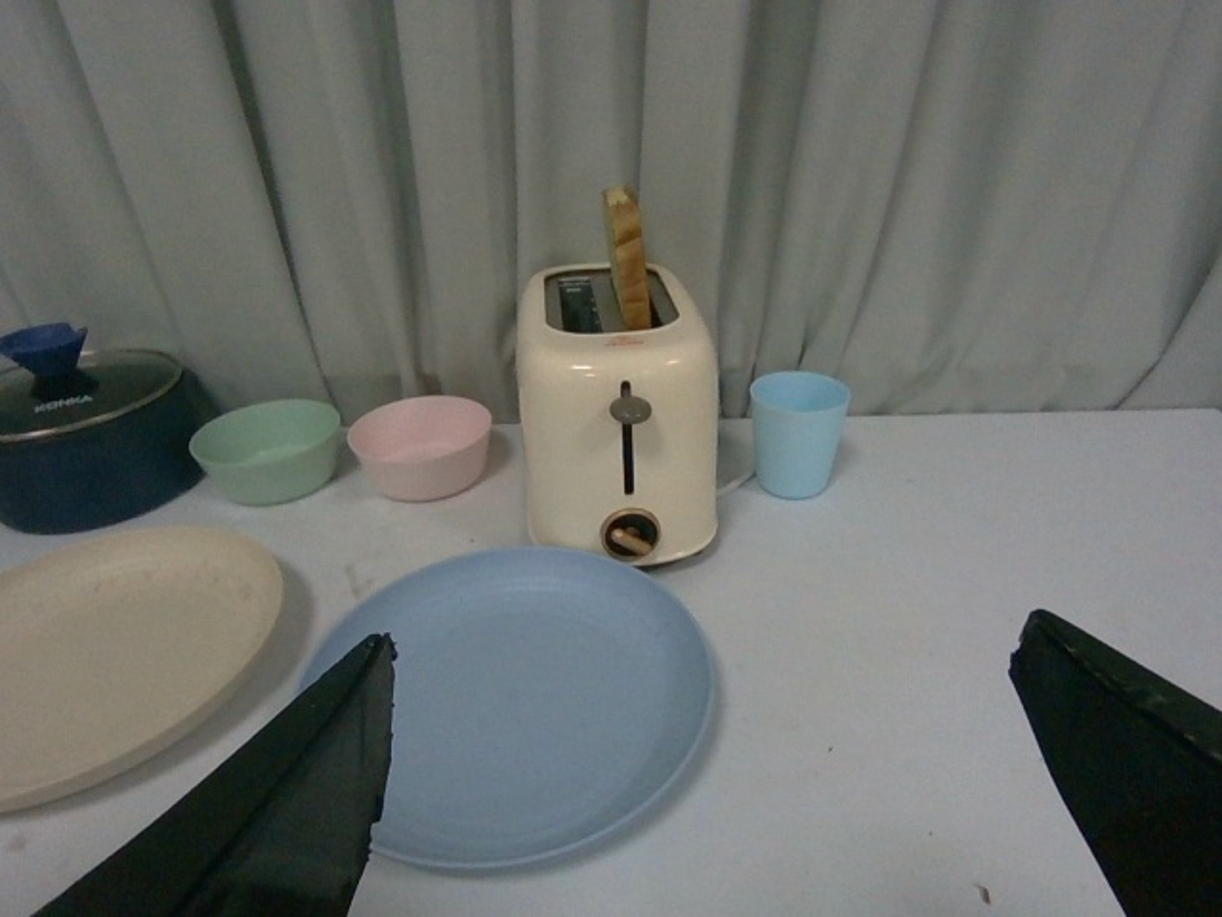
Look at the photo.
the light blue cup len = 4.1 inches.
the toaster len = 7.4 inches.
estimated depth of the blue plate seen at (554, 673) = 17.5 inches.
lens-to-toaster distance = 17.7 inches.
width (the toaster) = 4.9 inches.
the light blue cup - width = 2.5 inches.
